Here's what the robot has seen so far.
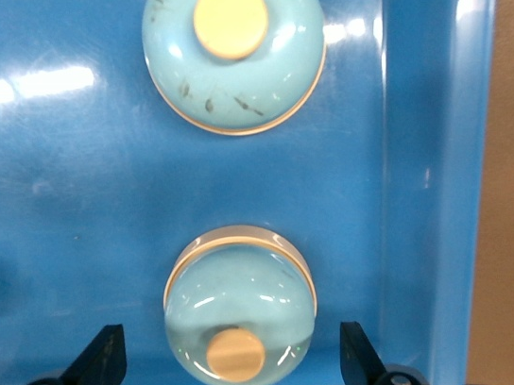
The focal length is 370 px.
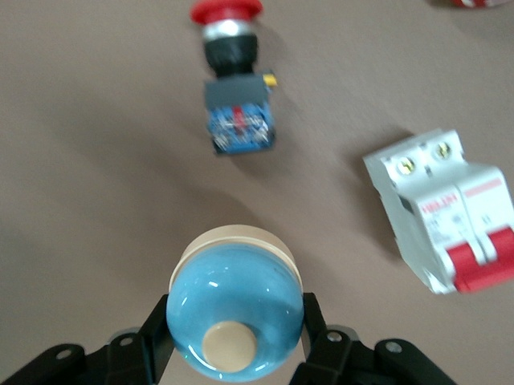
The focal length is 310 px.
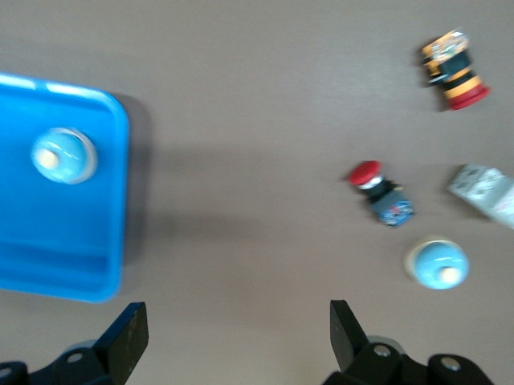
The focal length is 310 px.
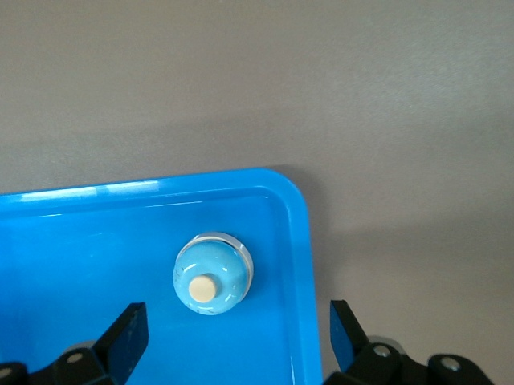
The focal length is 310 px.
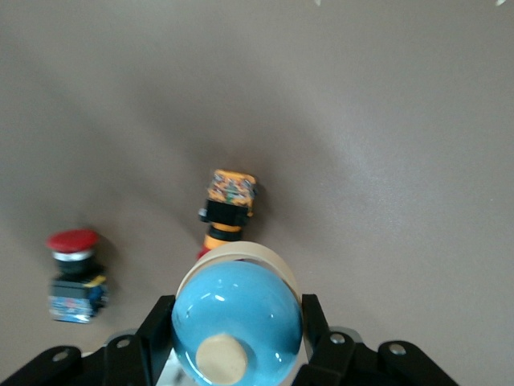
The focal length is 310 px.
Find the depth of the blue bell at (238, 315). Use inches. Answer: Around 4.6 inches.
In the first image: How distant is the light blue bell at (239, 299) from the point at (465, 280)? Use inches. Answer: I'd say 3.2 inches.
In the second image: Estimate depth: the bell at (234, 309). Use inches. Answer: Somewhere near 4.5 inches.
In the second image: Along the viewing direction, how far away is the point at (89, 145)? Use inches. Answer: Close to 7.8 inches.
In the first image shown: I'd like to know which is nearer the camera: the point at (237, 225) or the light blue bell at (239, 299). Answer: It's the light blue bell at (239, 299).
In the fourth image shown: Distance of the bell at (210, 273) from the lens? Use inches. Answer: The camera is 8.9 inches from the bell at (210, 273).
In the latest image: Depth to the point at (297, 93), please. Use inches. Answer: 9.8 inches.
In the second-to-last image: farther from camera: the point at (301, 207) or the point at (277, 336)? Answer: The point at (277, 336) is deeper.
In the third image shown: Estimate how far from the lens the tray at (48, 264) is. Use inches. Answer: Roughly 16.3 inches from the viewpoint.
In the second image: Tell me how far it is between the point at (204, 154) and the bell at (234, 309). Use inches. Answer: Roughly 4.2 inches.
